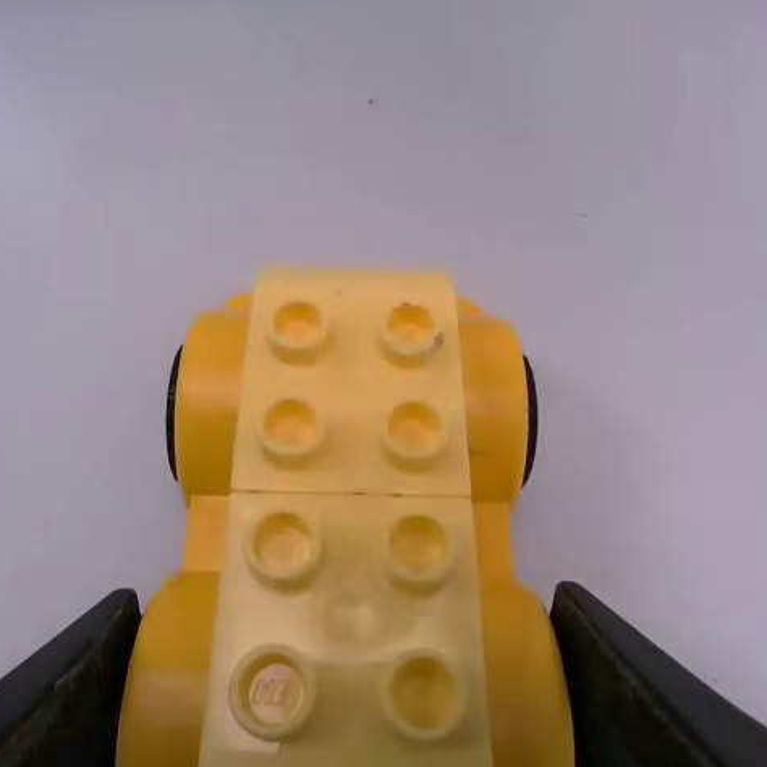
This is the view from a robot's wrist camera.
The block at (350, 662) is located 2.0 centimetres from the end effector's fingertips.
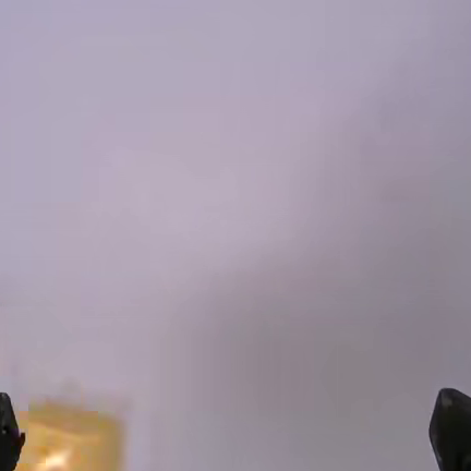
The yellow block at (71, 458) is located 13.9 centimetres from the end effector's fingertips.
